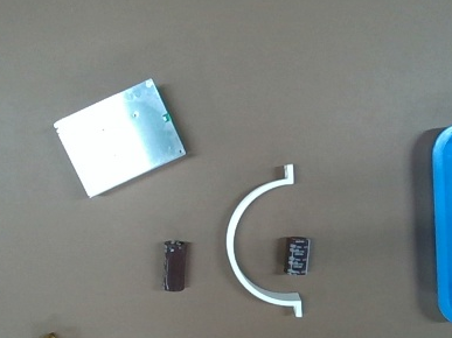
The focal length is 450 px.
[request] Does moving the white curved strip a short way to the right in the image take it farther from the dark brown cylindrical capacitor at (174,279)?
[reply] yes
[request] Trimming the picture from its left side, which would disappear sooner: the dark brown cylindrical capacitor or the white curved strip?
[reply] the dark brown cylindrical capacitor
